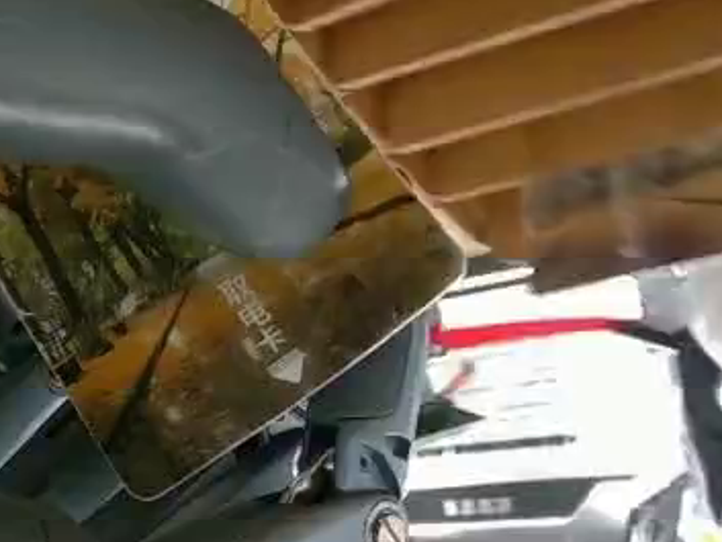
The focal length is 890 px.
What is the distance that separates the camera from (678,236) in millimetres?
230

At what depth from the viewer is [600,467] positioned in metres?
7.194

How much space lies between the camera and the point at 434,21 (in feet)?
0.730

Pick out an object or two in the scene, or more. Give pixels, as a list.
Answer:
- card [176,271]

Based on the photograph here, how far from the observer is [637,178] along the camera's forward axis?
0.792ft

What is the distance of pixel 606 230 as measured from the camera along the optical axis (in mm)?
240

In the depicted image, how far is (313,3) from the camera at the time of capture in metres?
0.215

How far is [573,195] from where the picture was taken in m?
0.249

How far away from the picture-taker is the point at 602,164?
24.7 centimetres
